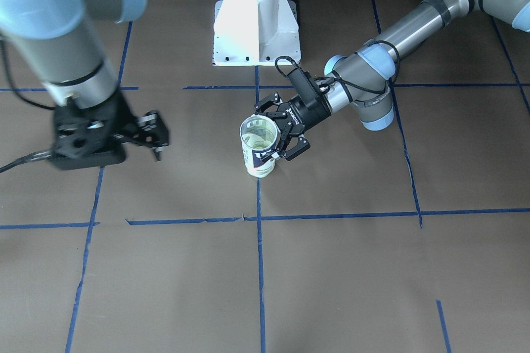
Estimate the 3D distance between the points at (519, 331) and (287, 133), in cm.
67.2
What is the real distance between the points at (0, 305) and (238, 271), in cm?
50.8
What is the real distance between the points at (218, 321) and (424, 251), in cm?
50.2
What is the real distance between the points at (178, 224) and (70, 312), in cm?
28.5
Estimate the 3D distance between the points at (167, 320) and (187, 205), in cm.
26.1
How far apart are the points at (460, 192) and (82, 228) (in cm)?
94.1
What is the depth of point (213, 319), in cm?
73.7
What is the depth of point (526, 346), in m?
0.743
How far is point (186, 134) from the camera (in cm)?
92.1
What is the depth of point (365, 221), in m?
0.845
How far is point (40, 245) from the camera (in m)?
0.785
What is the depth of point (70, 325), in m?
0.722
